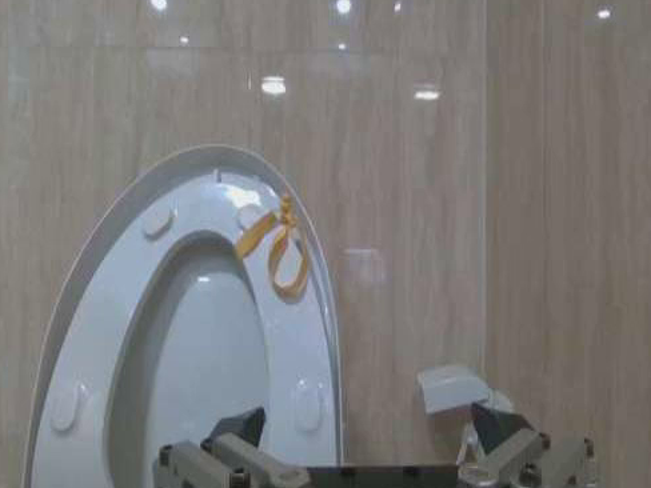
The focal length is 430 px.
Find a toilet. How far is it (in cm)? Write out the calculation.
Pixel: (172, 334)
Endpoints: (41, 361), (339, 406)
Apparent size = sqrt((339 - 41)^2 + (406 - 361)^2) = 301 px
Actual size ≈ 38.5 cm
Depth = focal length * actual size / apparent size = 430 * 38.5 / 301 = 55.0 cm
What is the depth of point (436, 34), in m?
0.883
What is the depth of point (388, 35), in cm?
88.3
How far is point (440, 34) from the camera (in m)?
0.883
